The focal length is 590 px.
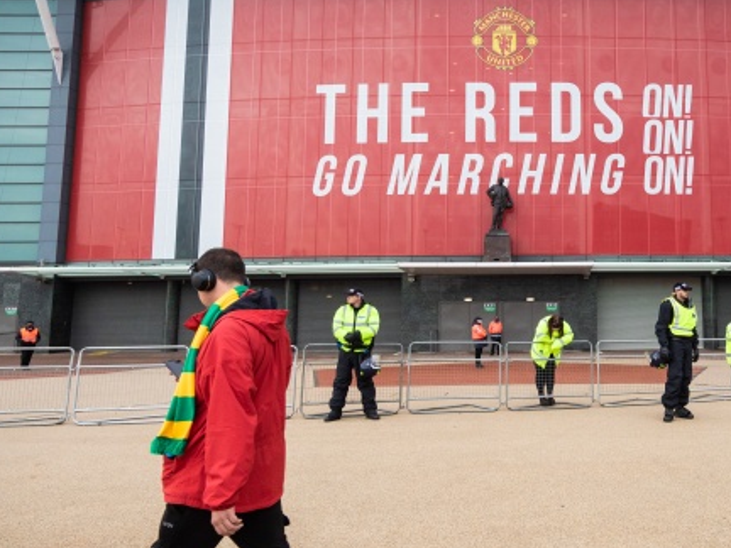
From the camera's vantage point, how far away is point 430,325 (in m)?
23.2

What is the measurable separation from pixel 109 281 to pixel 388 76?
14.7 m

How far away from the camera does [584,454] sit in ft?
20.2

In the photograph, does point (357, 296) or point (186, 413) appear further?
point (357, 296)

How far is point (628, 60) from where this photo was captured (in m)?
22.9

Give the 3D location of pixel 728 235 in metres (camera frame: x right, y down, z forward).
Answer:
(14.47, -1.54, 21.59)

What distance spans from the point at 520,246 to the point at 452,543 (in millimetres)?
19812

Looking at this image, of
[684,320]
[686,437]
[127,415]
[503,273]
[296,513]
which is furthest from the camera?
[503,273]

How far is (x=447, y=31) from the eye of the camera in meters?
24.0

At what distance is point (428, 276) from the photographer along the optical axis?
76.8 ft

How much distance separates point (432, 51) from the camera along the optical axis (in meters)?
24.0

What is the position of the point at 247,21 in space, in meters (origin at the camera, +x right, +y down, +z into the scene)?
(-4.62, -10.38, 25.87)

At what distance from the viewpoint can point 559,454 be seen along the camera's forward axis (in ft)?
20.4

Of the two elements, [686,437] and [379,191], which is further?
[379,191]

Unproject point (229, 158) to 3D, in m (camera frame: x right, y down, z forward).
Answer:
(-5.33, -4.65, 25.27)

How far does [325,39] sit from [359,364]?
19255 millimetres

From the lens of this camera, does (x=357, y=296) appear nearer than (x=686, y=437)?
No

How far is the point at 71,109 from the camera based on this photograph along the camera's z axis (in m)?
27.3

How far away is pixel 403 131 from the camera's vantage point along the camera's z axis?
23739mm

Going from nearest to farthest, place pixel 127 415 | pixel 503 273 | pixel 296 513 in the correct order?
pixel 296 513 < pixel 127 415 < pixel 503 273

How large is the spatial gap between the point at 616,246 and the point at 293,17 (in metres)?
16.1

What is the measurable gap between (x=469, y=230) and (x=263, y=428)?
21179mm

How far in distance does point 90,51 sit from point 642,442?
28.3 metres
